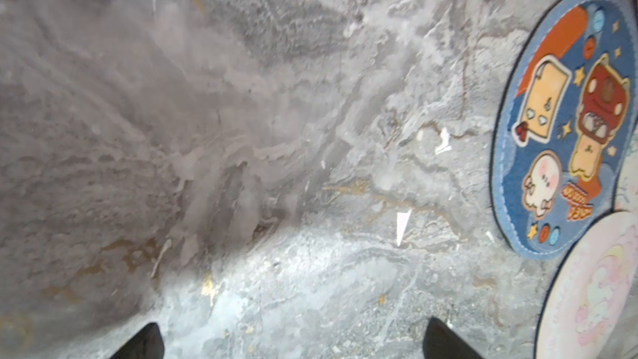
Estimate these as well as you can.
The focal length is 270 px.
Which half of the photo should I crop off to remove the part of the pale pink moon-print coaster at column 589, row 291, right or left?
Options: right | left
right
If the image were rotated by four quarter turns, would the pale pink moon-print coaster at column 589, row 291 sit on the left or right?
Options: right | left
right
